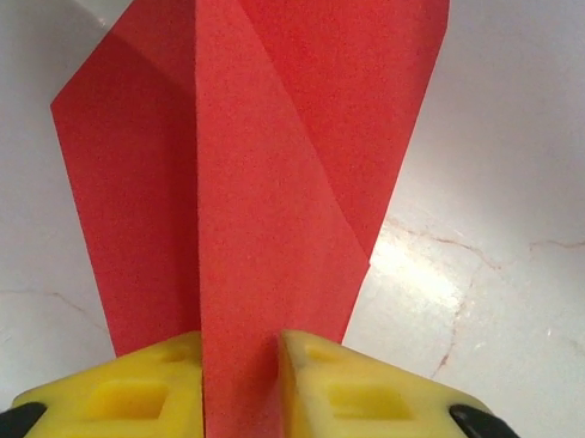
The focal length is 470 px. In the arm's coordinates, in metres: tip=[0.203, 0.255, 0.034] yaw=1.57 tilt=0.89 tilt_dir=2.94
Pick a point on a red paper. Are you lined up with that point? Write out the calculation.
Red paper: pixel (237, 122)
Where the gripper would land, going straight down: (248, 356)
Gap right in the image ≈ -0.010 m
Gap up in the image ≈ 0.035 m
Image right, in the arm's axes = (cos(yaw), sin(yaw)) = (cos(1.57), sin(1.57)) = (0.001, 1.000)
Image up, in the arm's axes = (-sin(yaw), cos(yaw)) = (-1.000, 0.001)
Move = gap right * image right + gap up * image up = -0.010 * (0.001, 1.000) + 0.035 * (-1.000, 0.001) = (-0.035, -0.010) m
New position = tip + move = (0.203, 0.255) + (-0.035, -0.010) = (0.168, 0.245) m
Length of the move = sqrt((-0.035)^2 + (-0.010)^2) = 0.036 m
Lined up (within 0.02 m)? 0.036 >= 0.02, so no
